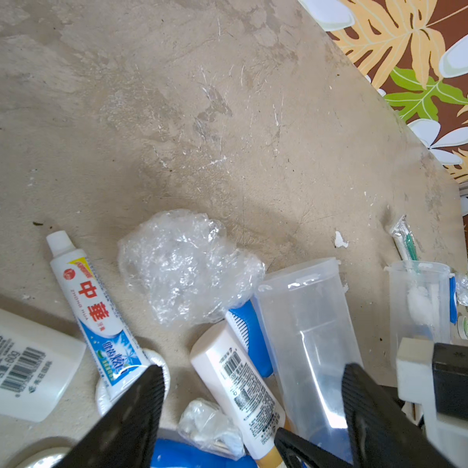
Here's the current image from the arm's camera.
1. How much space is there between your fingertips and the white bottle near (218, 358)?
4.5 in
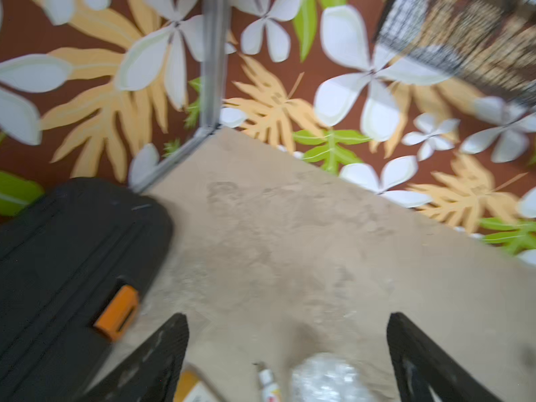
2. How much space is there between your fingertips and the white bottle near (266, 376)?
8.3 in
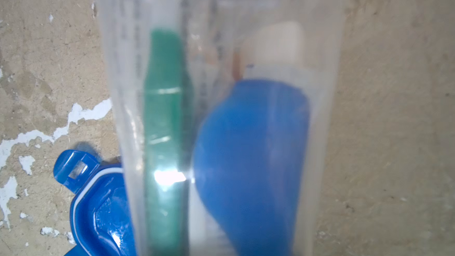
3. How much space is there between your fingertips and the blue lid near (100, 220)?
4.2 in
